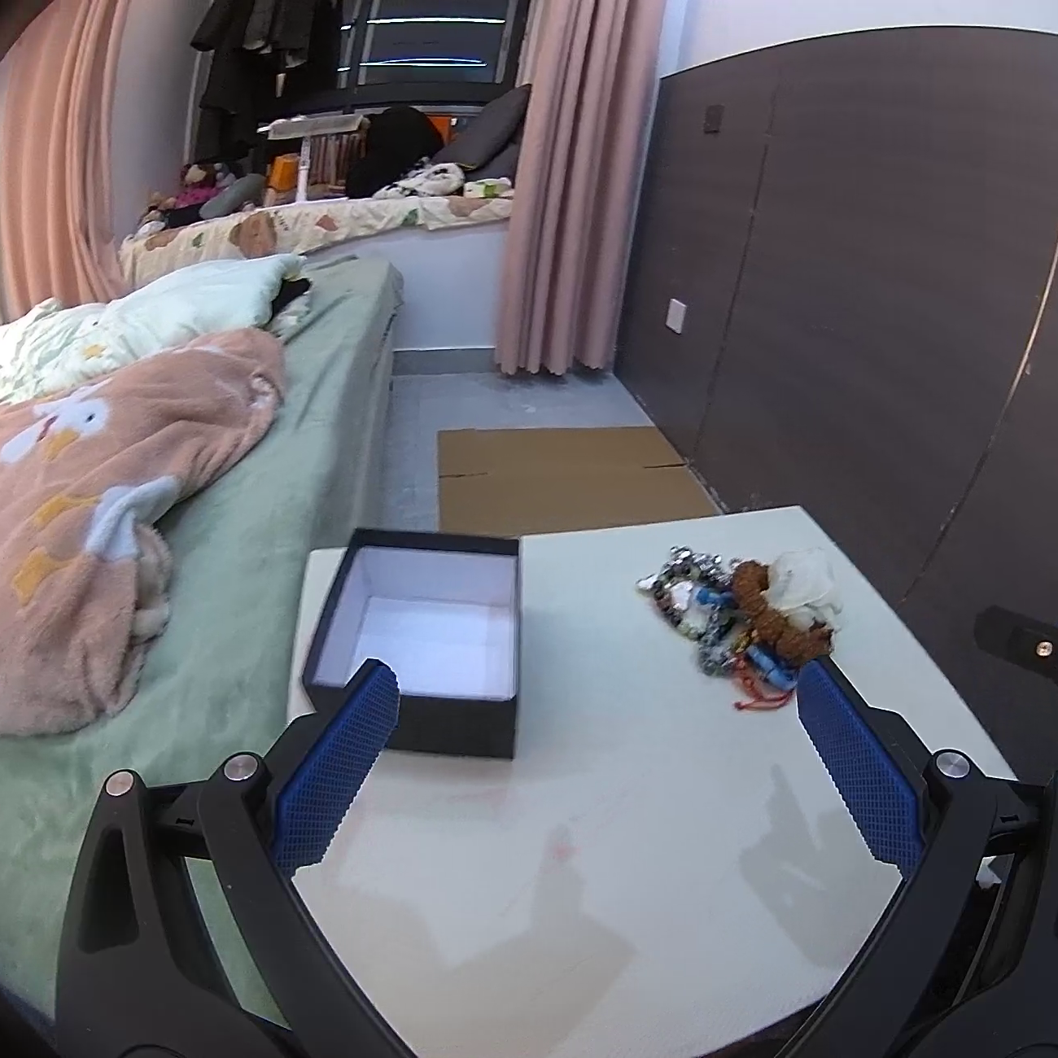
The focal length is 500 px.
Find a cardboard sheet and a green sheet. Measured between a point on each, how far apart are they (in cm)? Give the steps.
Cardboard sheet: at (502, 483), depth ≈ 123.9 cm
Green sheet: at (212, 692), depth ≈ 22.9 cm
Difference in the image plane ≈ 20.3 cm
Depth difference = 123.9 - 22.9 = 101.0 cm
Distance = √(difference in the image plane² + depth difference²) = √(20.3² + 101.0²) = 103.0 cm
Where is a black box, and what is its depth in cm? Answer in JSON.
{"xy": [430, 604], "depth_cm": 31.8}
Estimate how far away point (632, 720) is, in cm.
27.5
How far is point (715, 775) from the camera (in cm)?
25.0
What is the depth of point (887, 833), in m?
0.06
